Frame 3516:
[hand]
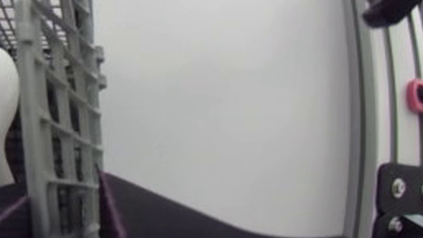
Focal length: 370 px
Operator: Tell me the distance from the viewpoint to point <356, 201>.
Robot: approx. 0.297 m
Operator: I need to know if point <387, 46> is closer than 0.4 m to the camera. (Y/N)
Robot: Y
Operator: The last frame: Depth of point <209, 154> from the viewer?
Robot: approx. 0.282 m
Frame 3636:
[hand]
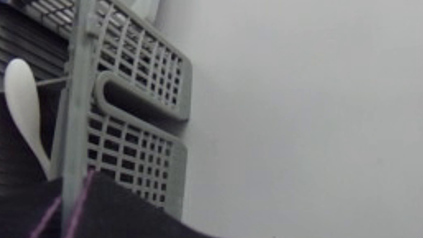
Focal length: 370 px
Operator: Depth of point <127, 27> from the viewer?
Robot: approx. 0.181 m
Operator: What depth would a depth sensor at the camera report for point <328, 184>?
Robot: approx. 0.203 m
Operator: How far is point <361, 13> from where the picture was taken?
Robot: approx. 0.218 m
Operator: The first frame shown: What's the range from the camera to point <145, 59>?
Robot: approx. 0.284 m
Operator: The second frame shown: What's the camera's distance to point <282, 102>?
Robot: approx. 0.226 m
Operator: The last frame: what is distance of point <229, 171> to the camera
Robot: approx. 0.227 m
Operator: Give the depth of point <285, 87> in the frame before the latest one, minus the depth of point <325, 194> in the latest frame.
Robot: 0.112 m
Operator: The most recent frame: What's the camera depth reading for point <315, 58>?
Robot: approx. 0.224 m
